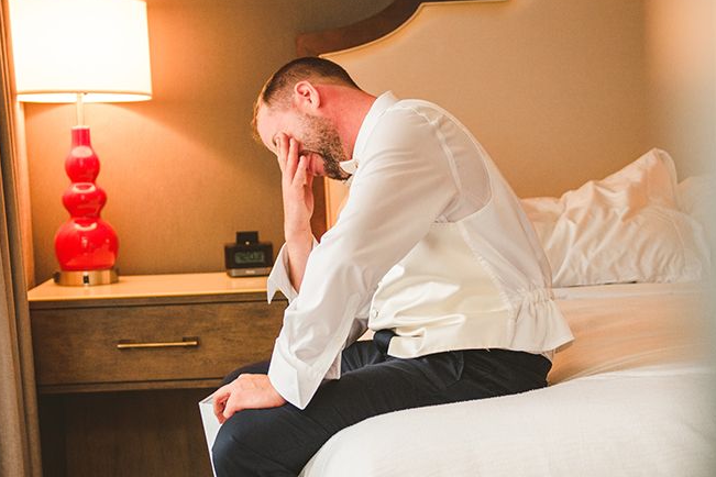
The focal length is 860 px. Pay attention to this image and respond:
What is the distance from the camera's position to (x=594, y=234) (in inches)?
93.3

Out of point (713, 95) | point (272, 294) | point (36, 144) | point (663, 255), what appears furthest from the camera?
point (36, 144)

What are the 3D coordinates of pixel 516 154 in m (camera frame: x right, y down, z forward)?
(0.52, -0.28, 2.83)

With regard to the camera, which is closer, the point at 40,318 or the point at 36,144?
the point at 40,318

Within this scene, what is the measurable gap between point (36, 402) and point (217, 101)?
3.73 feet

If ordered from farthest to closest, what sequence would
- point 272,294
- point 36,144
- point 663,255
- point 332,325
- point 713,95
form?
1. point 36,144
2. point 663,255
3. point 272,294
4. point 332,325
5. point 713,95

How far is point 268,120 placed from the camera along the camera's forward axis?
6.14 ft

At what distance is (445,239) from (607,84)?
1540 millimetres

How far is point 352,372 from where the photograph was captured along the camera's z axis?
4.85 ft

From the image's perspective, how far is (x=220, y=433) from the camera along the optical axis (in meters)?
1.42

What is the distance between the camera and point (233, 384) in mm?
1488

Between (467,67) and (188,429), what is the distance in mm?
1496

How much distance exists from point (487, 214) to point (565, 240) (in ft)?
3.04

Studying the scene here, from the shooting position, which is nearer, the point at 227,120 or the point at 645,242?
the point at 645,242

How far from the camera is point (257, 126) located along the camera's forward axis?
6.31 feet

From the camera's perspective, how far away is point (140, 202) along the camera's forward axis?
283 cm

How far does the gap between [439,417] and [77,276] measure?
5.20 ft

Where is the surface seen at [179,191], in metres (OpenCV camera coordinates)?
(-0.59, -0.16, 2.84)

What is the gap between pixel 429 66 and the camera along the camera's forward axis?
2.79m

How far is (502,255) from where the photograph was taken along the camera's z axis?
1.52 meters

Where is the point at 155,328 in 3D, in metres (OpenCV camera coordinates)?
(-0.55, 0.24, 2.30)

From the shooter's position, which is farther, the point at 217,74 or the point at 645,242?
the point at 217,74

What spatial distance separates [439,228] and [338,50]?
4.51 feet
